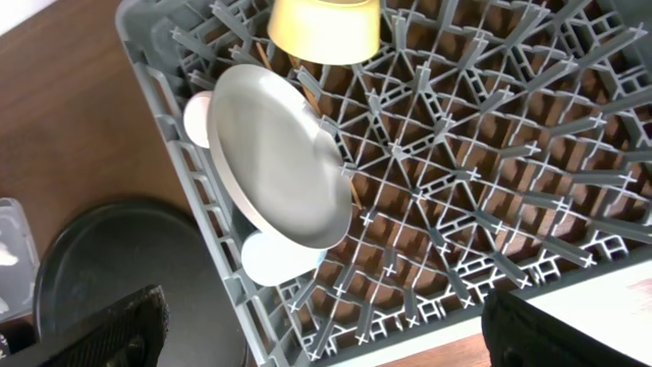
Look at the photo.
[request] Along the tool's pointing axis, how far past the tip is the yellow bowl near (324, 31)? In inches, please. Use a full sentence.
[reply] The fingertips would draw even with the yellow bowl near (324, 31) after a forward move of 10.1 in.
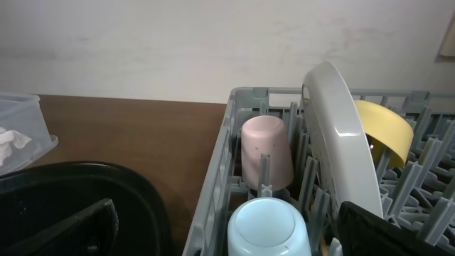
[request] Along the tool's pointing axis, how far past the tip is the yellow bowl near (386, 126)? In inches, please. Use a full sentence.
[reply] The fingertips would draw even with the yellow bowl near (386, 126) after a forward move of 7.5 in.
